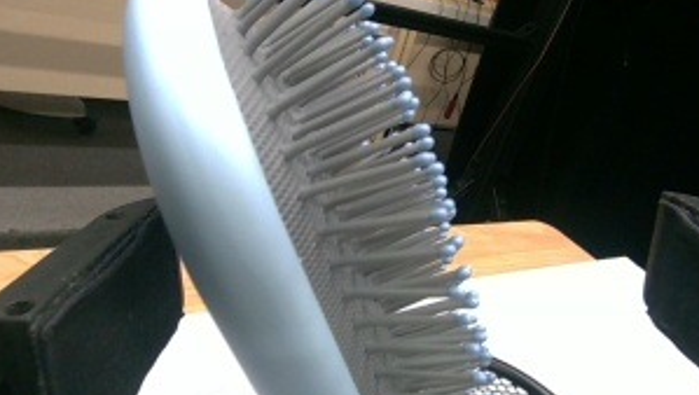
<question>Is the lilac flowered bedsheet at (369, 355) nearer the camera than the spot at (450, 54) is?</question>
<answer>not in this picture</answer>
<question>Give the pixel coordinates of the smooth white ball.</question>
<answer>not in the image</answer>
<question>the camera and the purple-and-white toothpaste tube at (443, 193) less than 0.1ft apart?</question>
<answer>not in view</answer>
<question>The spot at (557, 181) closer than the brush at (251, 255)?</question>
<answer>no</answer>
